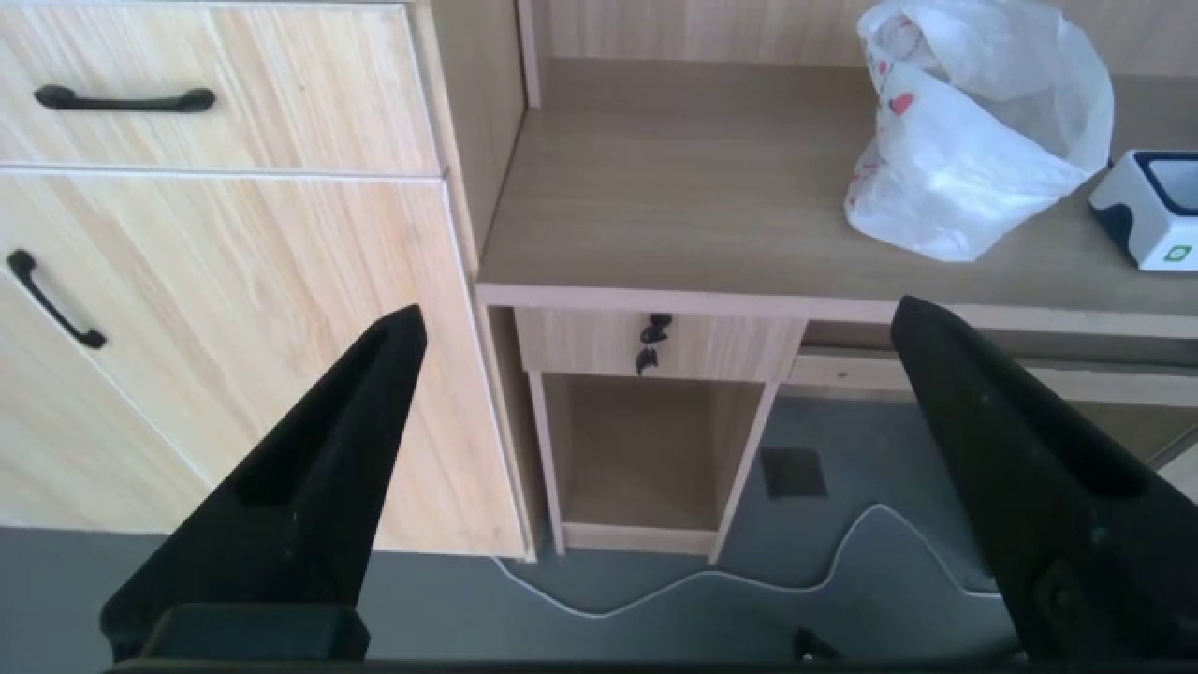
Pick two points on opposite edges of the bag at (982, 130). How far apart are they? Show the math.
True span ~ 20.2 cm
Endpoints: (877, 123), (1110, 140)
Apparent span = sqrt((1110 - 877)**2 + (140 - 123)**2) = 234 px
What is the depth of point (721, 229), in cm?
62.4
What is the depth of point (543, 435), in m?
0.808
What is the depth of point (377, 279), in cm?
57.1
